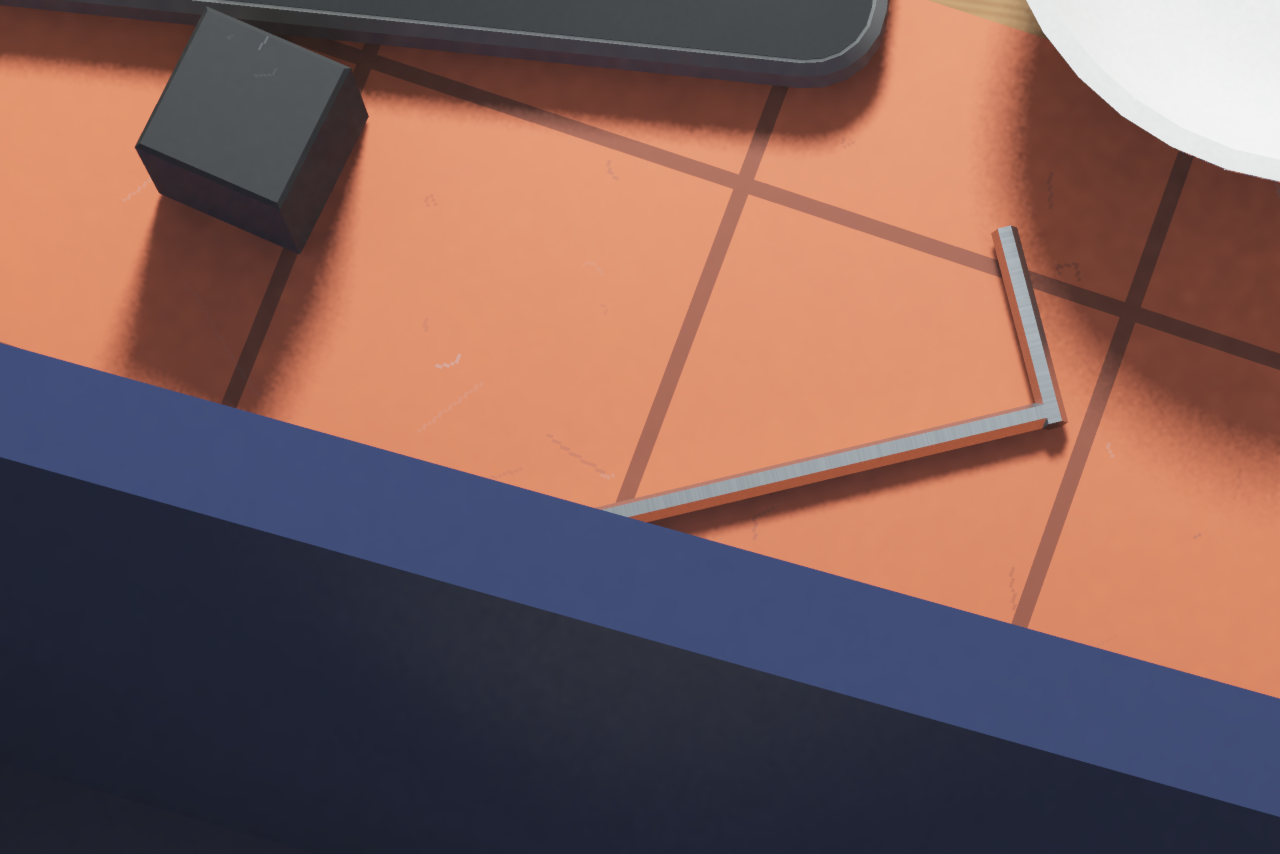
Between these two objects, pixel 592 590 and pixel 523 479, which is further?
pixel 523 479

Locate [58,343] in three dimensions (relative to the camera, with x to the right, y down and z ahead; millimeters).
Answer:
(-82, -12, 659)

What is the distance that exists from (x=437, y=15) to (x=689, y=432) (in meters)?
0.069

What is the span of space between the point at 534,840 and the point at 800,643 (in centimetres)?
14.9

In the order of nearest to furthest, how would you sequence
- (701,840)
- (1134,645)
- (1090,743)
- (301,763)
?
(1090,743) < (701,840) < (301,763) < (1134,645)

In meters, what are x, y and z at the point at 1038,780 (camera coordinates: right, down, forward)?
(0.036, 0.032, 0.428)

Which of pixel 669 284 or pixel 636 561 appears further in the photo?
pixel 669 284

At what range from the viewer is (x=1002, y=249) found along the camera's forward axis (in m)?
0.651

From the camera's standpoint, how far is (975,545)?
2.112 feet

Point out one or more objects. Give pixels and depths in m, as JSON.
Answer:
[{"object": "cube", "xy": [252, 130], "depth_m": 0.642}]

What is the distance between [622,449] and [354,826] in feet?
0.260

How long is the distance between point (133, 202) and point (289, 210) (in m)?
0.031

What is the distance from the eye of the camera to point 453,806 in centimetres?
55.4

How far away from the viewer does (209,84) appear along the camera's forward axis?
2.113ft

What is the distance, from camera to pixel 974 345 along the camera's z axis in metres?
0.651

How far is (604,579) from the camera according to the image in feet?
1.377

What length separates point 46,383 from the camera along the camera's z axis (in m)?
0.428

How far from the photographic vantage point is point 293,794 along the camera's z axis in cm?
58.5
